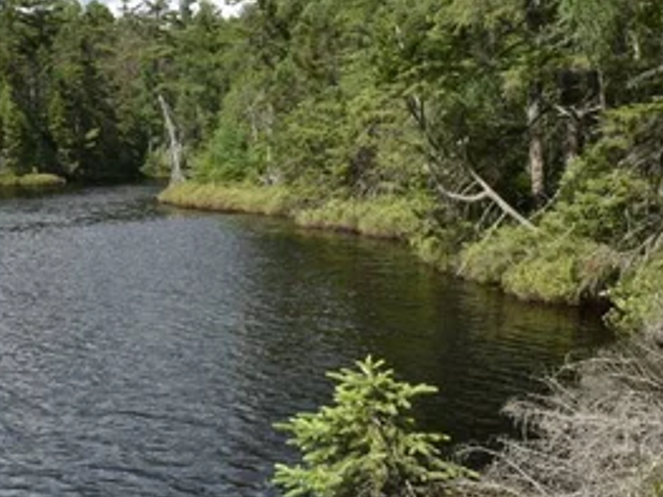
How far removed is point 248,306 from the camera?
25603mm

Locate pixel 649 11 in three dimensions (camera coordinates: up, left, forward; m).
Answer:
(3.58, -4.75, 16.01)

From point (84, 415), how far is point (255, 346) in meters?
5.26

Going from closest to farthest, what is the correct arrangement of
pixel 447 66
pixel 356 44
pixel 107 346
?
pixel 107 346 → pixel 447 66 → pixel 356 44

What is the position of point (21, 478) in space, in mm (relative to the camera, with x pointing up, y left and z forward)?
(-3002, 4071, 13714)

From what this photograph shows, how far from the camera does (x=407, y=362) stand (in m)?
19.6

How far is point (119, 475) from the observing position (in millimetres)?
13863

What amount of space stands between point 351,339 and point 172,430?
664 cm

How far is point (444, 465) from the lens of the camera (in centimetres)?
897

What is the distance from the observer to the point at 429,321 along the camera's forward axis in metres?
23.3

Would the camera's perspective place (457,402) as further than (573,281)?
No

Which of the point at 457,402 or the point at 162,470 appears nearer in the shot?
the point at 162,470

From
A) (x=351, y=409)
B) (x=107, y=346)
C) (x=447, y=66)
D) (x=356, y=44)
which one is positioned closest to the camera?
(x=351, y=409)

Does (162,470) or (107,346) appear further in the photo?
(107,346)

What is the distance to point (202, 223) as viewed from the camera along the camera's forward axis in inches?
1916

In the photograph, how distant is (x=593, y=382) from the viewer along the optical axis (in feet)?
37.3

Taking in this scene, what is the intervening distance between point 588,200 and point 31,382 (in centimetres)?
1235

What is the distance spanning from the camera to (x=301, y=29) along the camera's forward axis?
51496 mm

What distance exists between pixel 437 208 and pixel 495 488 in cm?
2308

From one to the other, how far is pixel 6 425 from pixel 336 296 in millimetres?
12142

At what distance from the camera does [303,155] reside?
160 feet

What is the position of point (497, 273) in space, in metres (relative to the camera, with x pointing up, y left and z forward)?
(-0.61, -4.23, 27.62)

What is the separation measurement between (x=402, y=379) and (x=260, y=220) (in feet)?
108
